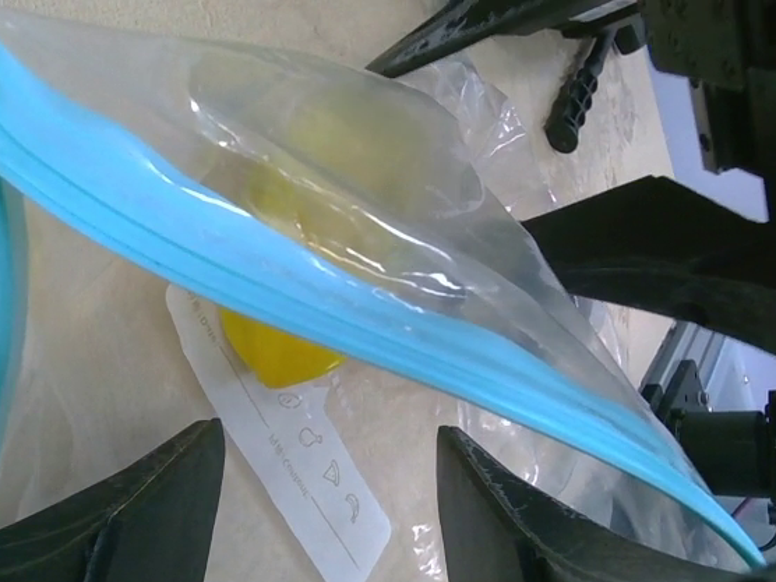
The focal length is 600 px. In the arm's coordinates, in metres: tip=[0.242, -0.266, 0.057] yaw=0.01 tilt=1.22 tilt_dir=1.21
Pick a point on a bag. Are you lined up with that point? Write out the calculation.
Bag: at (134, 240)
Where the gripper would land, going straight down: (217, 443)
Error right in the image ≈ -0.070 m
Error up in the image ≈ 0.020 m
Image right, in the arm's axes = (cos(yaw), sin(yaw)) = (cos(0.01), sin(0.01)) = (1.000, 0.010)
Image up, in the arm's axes = (-sin(yaw), cos(yaw)) = (-0.010, 1.000)
Move = error right * image right + error up * image up = -0.070 * (1.000, 0.010) + 0.020 * (-0.010, 1.000) = (-0.070, 0.019) m
Goal = tip + move = (0.242, -0.266) + (-0.070, 0.019) = (0.172, -0.247) m
Distance to move = sqrt((-0.070)^2 + 0.019^2) = 0.073 m
Lined up (within 0.02 m)? 0.073 >= 0.02, so no
